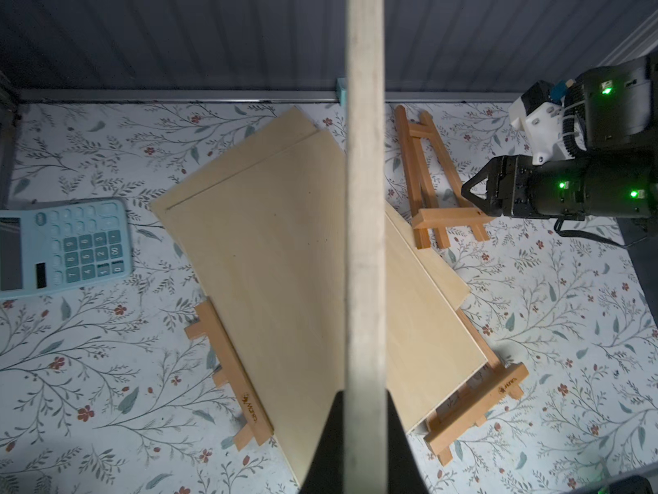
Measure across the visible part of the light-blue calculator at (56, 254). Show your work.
True size ~ 12.0 cm
Edges: (51, 206), (61, 291)
Size in pixels = sqrt((61 - 51)**2 + (291 - 206)**2) = 86 px
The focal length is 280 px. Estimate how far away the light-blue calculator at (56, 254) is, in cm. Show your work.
Distance from the camera = focal length * true size / size in pixels = 280 * 12.0 / 86 = 39.1 cm
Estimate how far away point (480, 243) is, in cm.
53.6
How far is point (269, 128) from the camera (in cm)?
51.1
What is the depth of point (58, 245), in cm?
39.6
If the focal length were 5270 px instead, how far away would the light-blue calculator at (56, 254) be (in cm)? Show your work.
Distance from the camera = focal length * true size / size in pixels = 5270 * 12.0 / 86 = 735.3 cm
